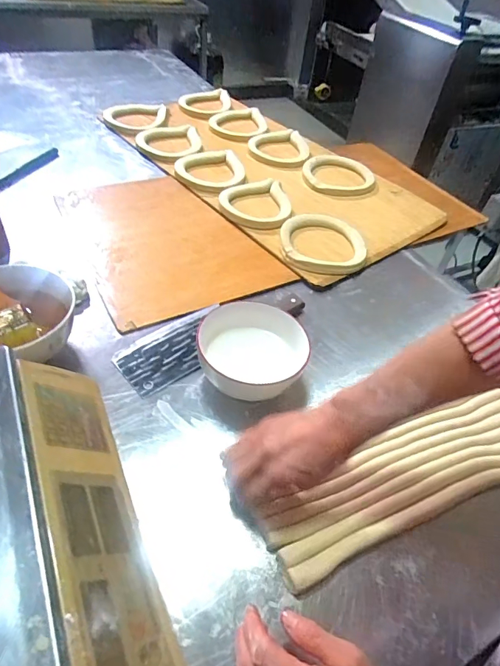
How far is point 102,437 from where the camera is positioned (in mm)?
456

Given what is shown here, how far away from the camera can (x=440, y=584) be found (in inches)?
16.56

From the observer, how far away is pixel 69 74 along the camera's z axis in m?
1.390

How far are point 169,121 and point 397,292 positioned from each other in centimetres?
79.7

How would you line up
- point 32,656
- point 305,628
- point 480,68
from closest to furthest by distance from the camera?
1. point 32,656
2. point 305,628
3. point 480,68

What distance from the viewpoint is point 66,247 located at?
0.728 metres

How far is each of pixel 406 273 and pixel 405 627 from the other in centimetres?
55.5

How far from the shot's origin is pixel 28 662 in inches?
10.16

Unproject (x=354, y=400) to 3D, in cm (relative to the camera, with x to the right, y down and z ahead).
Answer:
(9.6, 6.2, 39.3)

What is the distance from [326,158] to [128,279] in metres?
0.613

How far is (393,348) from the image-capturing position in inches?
25.43

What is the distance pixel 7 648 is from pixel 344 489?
313 mm

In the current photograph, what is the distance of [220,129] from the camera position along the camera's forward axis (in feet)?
3.727

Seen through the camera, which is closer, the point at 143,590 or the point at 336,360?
the point at 143,590

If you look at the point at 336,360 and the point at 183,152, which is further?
the point at 183,152

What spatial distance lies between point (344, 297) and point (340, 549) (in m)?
0.406

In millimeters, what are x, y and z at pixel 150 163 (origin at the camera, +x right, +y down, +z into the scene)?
(-228, -390, 981)

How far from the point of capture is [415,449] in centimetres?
50.5

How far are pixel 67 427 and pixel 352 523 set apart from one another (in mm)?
303

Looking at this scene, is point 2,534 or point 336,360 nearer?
point 2,534

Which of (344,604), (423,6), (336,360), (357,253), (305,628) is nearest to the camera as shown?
(305,628)

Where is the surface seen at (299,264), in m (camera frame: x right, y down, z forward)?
(0.085, -0.118, 0.729)

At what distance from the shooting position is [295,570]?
0.401 m
